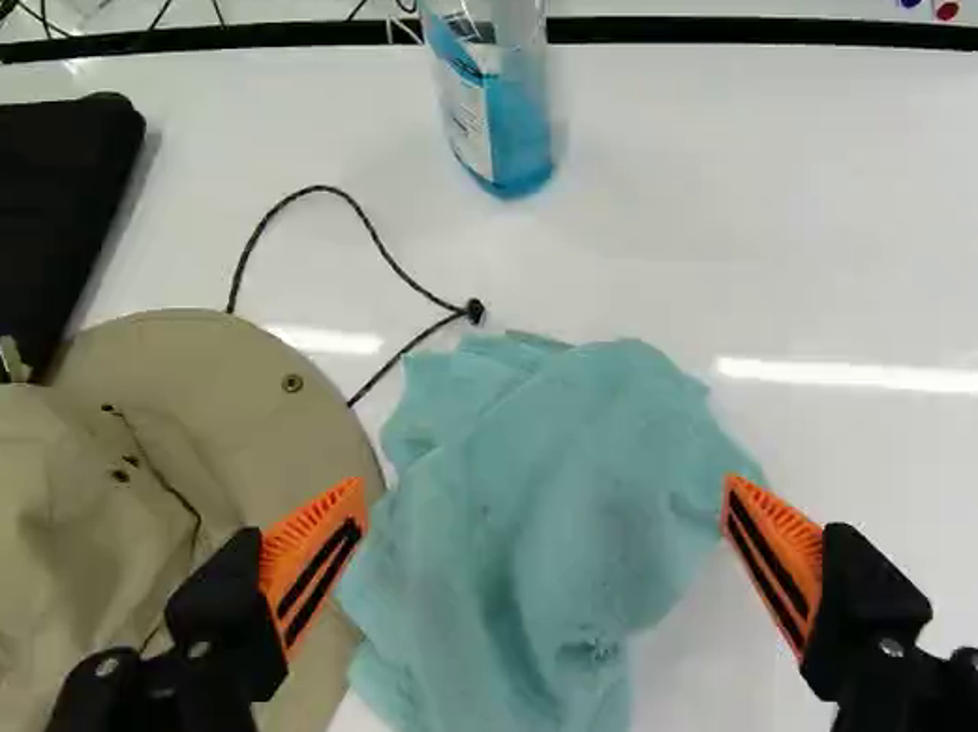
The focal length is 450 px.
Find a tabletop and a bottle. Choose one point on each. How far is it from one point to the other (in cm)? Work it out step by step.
Tabletop: at (935, 203), depth: about 32.7 cm
Bottle: at (504, 55), depth: about 24.0 cm
Offset across the image: about 31.5 cm
Depth offset = 32.7 - 24.0 = 8.7 cm
Straight-line distance = sqrt(offset across the image^2 + depth offset^2) = sqrt(31.5^2 + 8.7^2) = 32.7 cm
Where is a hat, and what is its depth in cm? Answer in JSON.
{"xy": [295, 419], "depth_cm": 27.5}
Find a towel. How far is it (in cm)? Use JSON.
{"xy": [524, 539], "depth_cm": 21.3}
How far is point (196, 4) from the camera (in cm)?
39.7
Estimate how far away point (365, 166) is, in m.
0.343
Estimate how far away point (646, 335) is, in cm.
29.7
